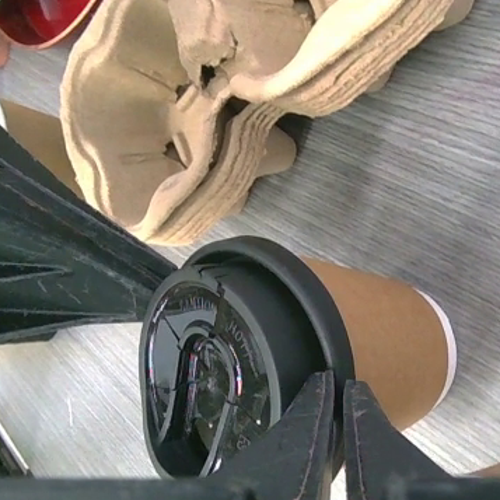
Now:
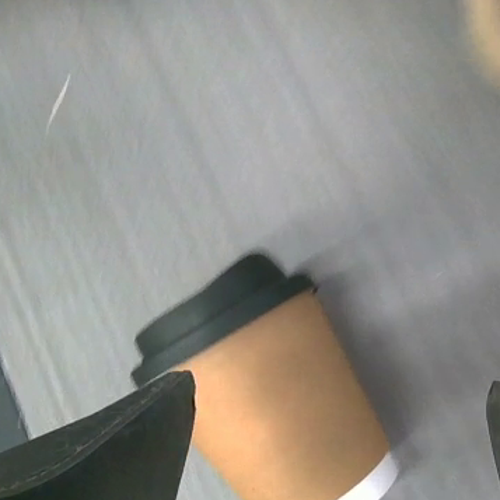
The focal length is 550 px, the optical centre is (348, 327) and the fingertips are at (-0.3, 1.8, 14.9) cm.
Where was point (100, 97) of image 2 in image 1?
[82, 396]
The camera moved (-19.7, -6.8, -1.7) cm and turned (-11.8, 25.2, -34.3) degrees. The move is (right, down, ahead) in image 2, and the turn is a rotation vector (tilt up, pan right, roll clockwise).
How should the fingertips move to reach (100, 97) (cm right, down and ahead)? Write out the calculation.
Same point in image 1: (82, 396)
Lens distortion: small
With the camera's turn undone = (82, 396) rotated by (11.8, -25.2, 34.3) degrees = (-279, -40)
Disparity in x = -279 − 100 = -379 px
Pixels from centre = -279 − 348 = -627 px
Depth = (focal length × move right − pixels from centre × move ahead) / disparity = (550 × (-19.7) − (-627) × (-1.7)) / (-379) = (-10835 − 1065.9) / (-379) = -11900.9 / (-379) = 31.4 cm
Right of the camera ≈ -14.3 cm
Down from the camera ≈ -13.3 cm
Offset = (right, down, depth) − fingertips = (-14.3, -13.3, 31.4) − (-0.3, 1.8, 14.9) = (-14.0, -15.1, 16.5) cm
Between the fingers? no
